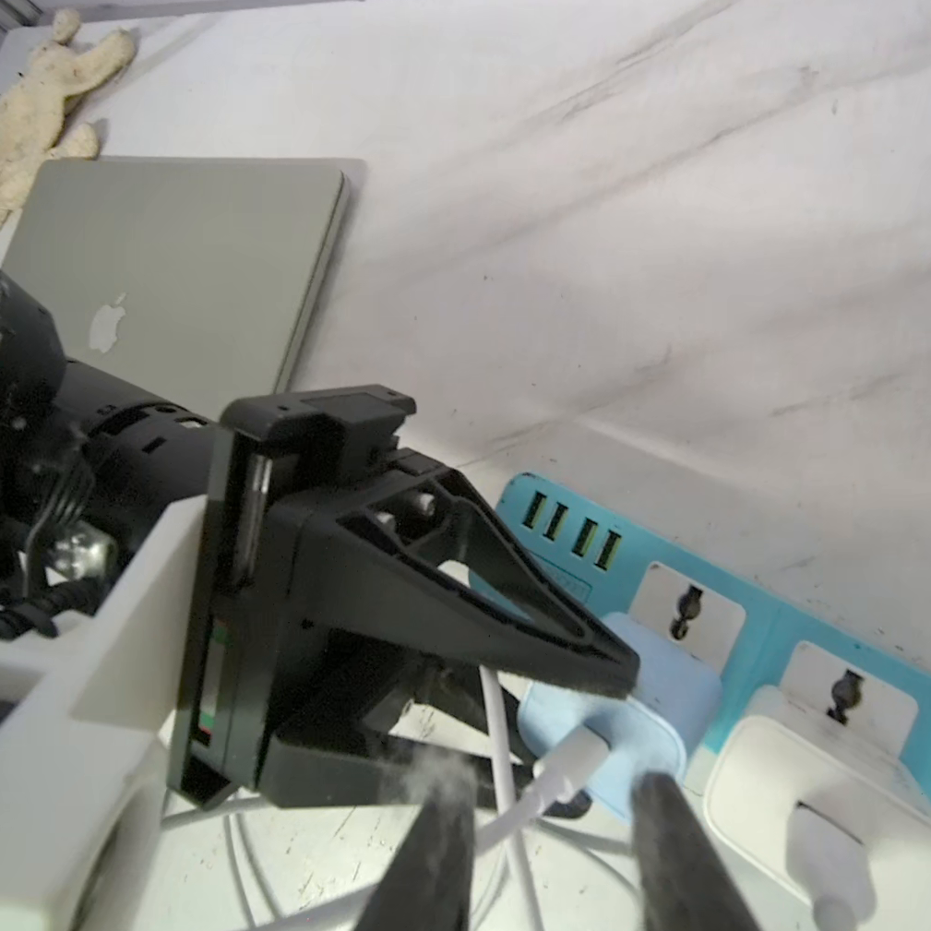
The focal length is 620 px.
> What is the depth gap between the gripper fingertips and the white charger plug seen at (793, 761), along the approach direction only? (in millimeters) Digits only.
30
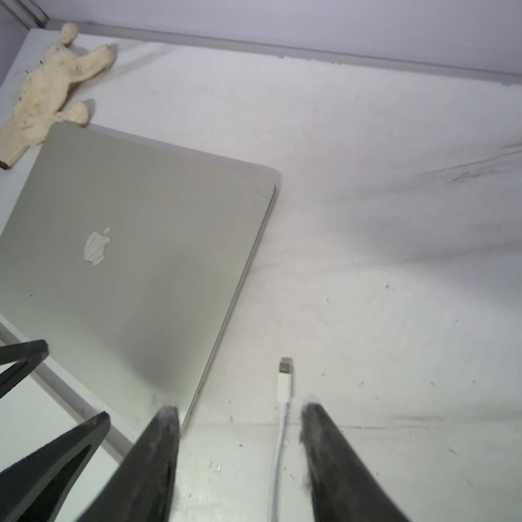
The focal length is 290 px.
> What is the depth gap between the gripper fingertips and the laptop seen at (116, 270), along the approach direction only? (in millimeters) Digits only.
177
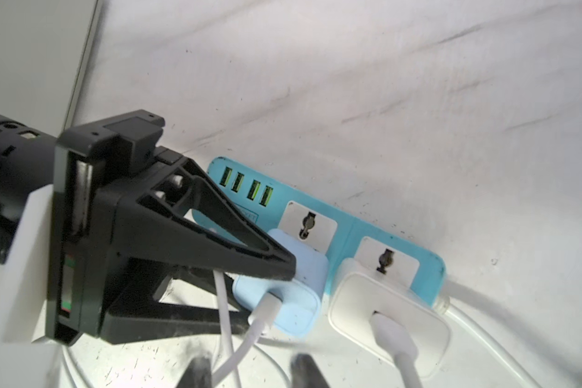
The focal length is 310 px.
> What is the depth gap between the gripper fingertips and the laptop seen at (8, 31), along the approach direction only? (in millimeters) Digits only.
287
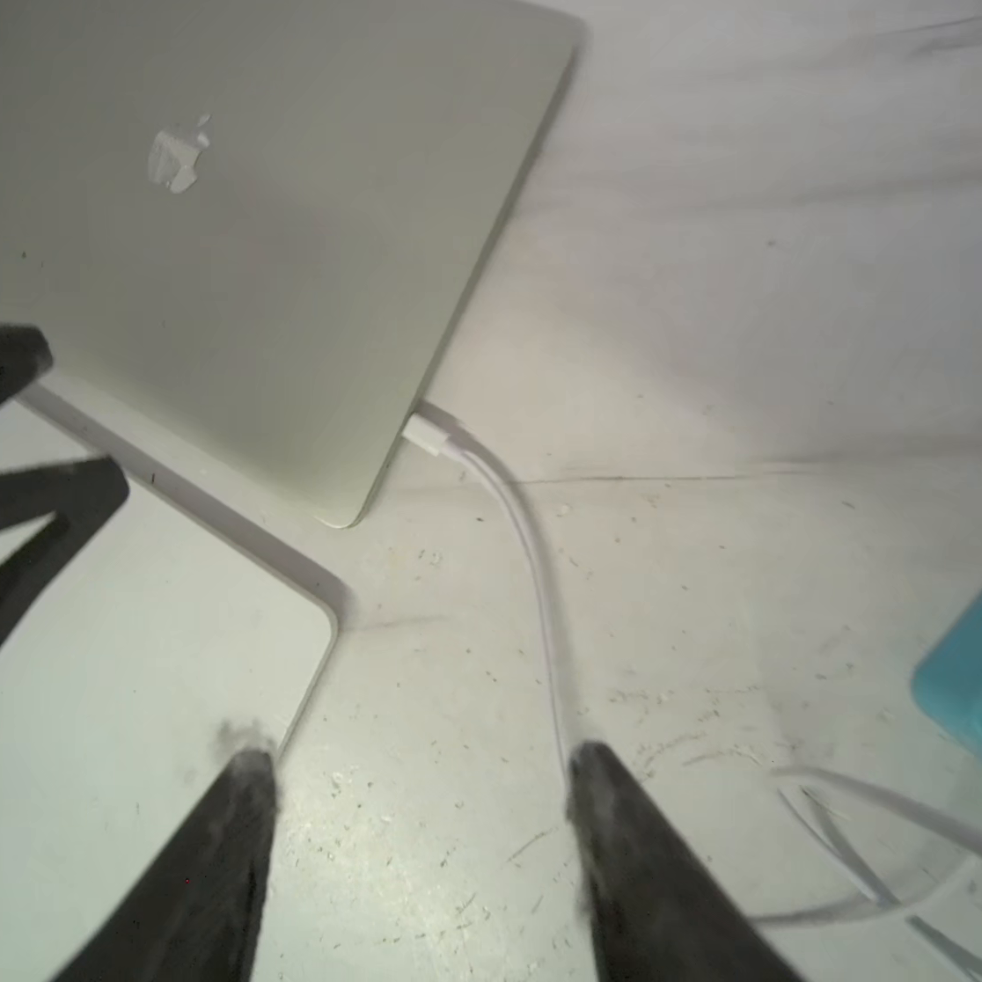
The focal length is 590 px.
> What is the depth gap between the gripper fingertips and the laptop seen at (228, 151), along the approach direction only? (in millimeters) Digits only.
236
